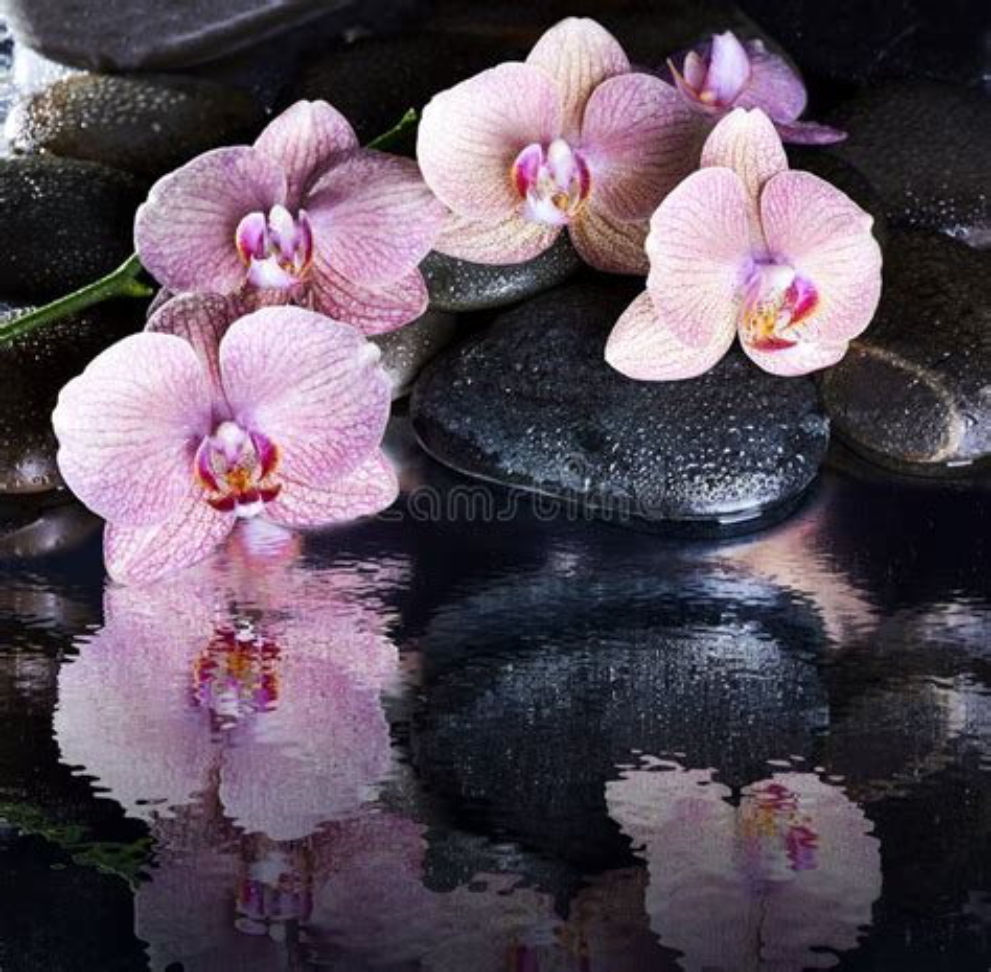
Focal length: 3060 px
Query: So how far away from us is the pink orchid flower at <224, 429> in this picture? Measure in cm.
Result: The pink orchid flower at <224, 429> sits about 77.4 cm away.
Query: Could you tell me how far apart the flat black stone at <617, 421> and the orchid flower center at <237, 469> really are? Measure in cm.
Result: Best guess: 11.0 cm.
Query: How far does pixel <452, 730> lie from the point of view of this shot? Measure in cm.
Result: About 73.5 cm from the camera.
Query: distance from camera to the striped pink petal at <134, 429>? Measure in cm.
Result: I'd say 77.1 cm.
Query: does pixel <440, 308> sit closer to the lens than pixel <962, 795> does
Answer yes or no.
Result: no
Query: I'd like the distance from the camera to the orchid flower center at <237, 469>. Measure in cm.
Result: Roughly 77.7 cm from the viewpoint.
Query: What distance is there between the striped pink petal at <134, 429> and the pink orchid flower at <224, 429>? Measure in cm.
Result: Straight line: 2.3 cm.
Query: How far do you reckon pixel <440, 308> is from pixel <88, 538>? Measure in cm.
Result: They're about 12.5 cm apart.
